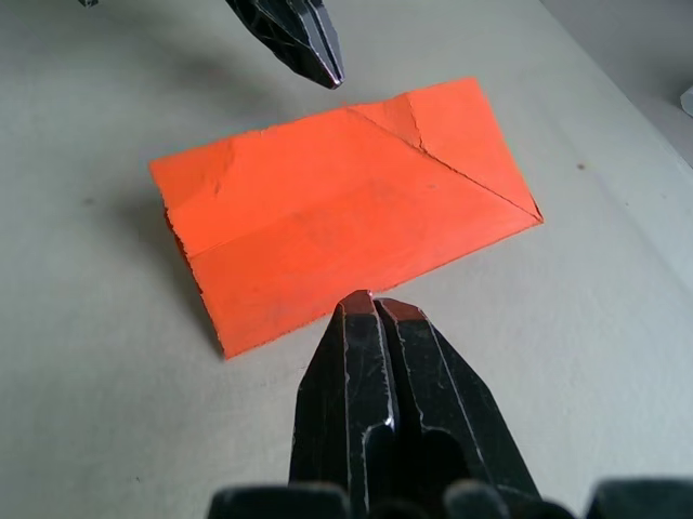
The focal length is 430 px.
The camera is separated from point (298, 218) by 0.156 m.
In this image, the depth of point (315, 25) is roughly 0.173 m.
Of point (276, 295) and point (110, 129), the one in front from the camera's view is point (276, 295).
